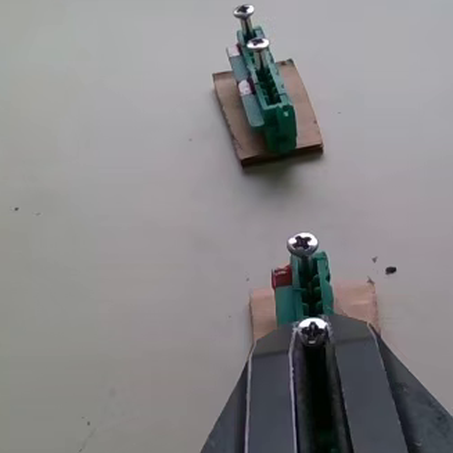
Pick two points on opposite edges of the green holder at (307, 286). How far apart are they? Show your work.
Actual span ≈ 1.1 cm
Edges: (275, 292), (330, 283)
Span in pixels = √((330 − 275)² + (292 − 283)²) = 56 px
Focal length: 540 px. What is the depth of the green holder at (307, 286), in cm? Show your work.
Distance from the camera = focal length × actual span ÷ span in pixels = 540 × 1.1 ÷ 56 = 10.6 cm
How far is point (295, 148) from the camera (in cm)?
15.3
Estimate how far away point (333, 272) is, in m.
0.132
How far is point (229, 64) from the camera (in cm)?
17.7
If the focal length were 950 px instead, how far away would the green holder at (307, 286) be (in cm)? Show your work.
Distance from the camera = focal length × actual span ÷ span in pixels = 950 × 1.1 ÷ 56 = 18.7 cm
